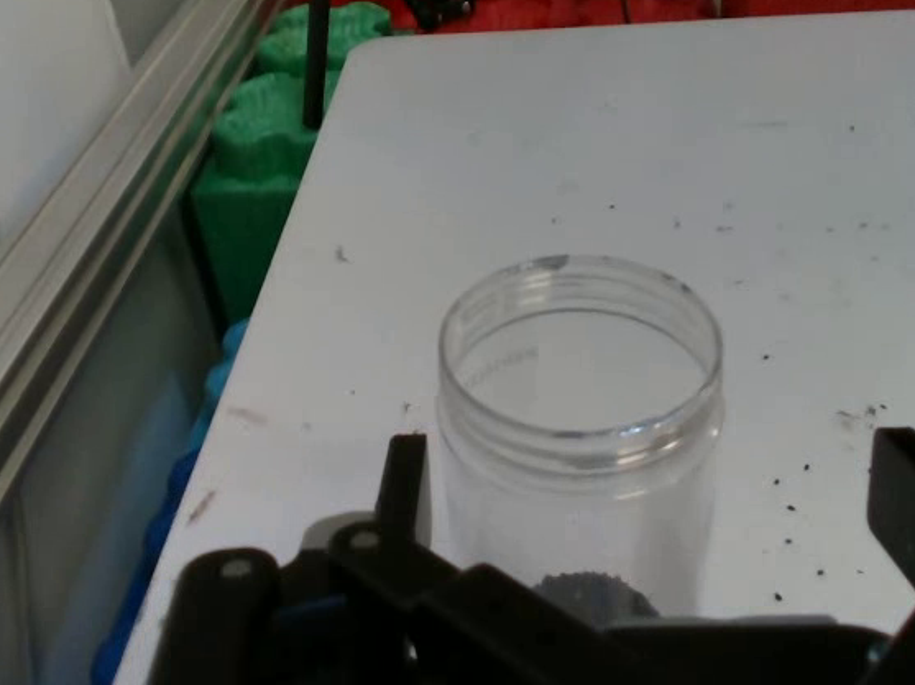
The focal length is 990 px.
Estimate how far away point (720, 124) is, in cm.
64.1
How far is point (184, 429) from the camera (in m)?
0.96
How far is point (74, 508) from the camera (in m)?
0.74
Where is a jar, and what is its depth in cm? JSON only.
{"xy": [582, 363], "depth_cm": 25.4}
